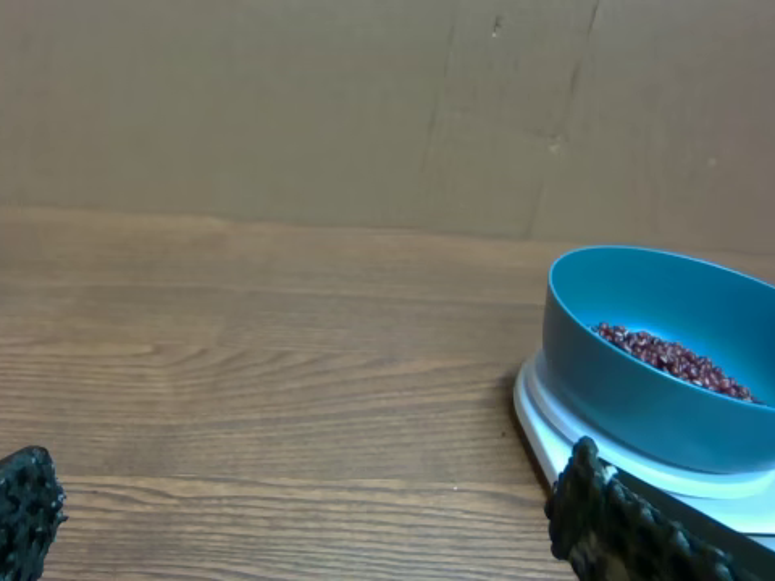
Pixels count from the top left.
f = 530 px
Query: how much left or right till im lined up with the bowl at pixel (653, 410)
Use a full sentence.
Result: The left/right gap between the gripper fingers and the bowl at pixel (653, 410) measures 167 millimetres right.
Query: What is the projected distance from the fingertips to the bowl at pixel (653, 410) along the approach direction? Use a full sentence.
Result: In the gripper's forward direction, the gap from the tips to the bowl at pixel (653, 410) measures 135 millimetres.
